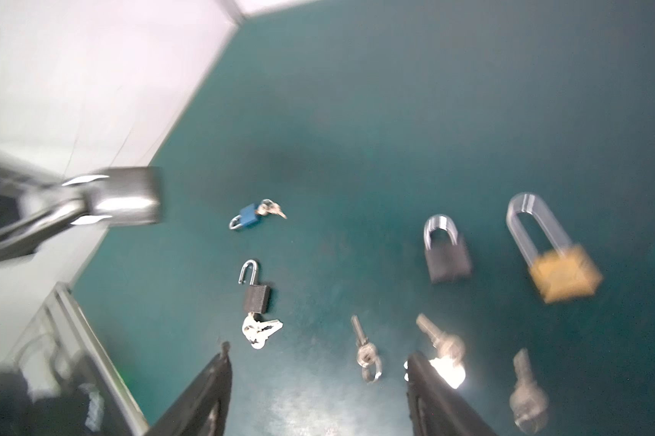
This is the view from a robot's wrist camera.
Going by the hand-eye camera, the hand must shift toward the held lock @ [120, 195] up.
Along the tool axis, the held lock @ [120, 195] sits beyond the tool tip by 2.9 inches.
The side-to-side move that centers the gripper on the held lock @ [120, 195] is 4.3 inches left.
